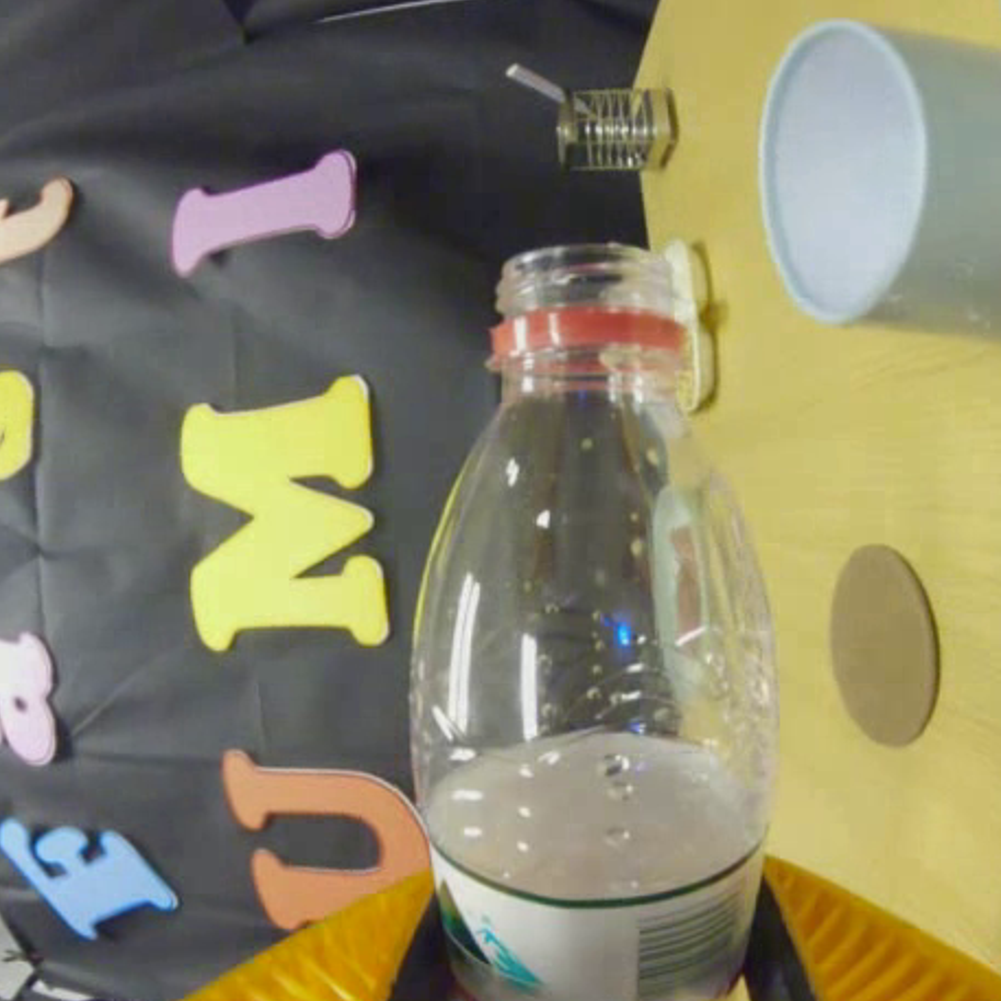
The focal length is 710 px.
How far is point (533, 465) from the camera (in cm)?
9.9
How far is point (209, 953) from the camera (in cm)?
76.5
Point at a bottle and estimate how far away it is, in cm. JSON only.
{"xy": [594, 629], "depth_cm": 9.5}
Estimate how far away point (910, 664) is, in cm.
27.6
